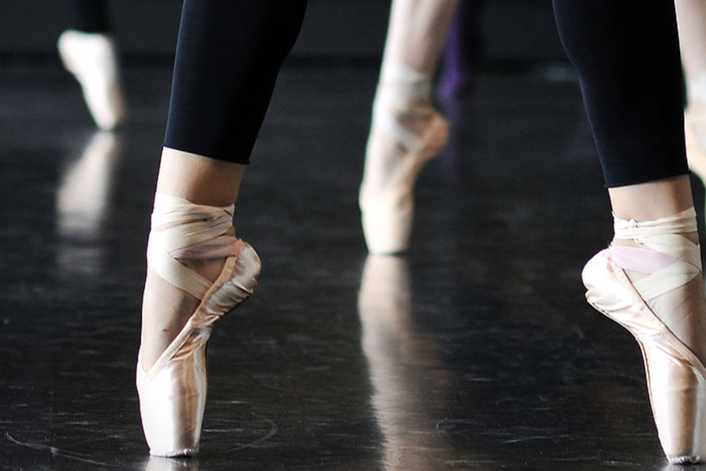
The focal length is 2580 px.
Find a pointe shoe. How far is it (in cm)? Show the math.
Location: (187, 351)
Edge pixels: (169, 453), (205, 206)
Span in pixels = √((205 − 169)² + (453 − 206)²) = 250 px
Actual span ≈ 27.0 cm
Depth = focal length × actual span / span in pixels = 2580 × 27.0 / 250 = 278.6 cm
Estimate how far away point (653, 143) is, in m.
2.794
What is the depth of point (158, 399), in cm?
277.1
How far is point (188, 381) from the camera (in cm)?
279.4
